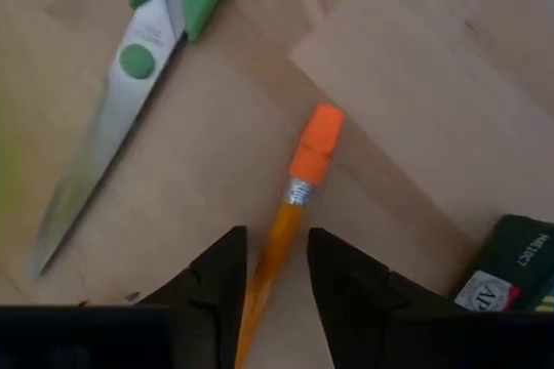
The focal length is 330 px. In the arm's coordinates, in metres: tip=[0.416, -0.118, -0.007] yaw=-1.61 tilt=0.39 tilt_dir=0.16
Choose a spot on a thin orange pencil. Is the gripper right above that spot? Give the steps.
Thin orange pencil: at (318, 139)
Where the gripper would land: (284, 246)
Error right in the image ≈ 0.012 m
Error up in the image ≈ 0.034 m
Image right, in the arm's axes = (cos(yaw), sin(yaw)) = (cos(-1.61), sin(-1.61)) = (-0.039, -0.999)
Image up, in the arm's axes = (-sin(yaw), cos(yaw)) = (0.999, -0.039)
Move = error right × image right + error up × image up = 0.012 × (-0.039, -0.999) + 0.034 × (0.999, -0.039) = (0.033, -0.013) m
New position = tip + move = (0.416, -0.118) + (0.033, -0.013) = (0.449, -0.131) m
Length of the move = √(0.033² + (-0.013)²) = 0.035 m
Lined up (within 0.02 m)? 0.035 ≥ 0.02, so no
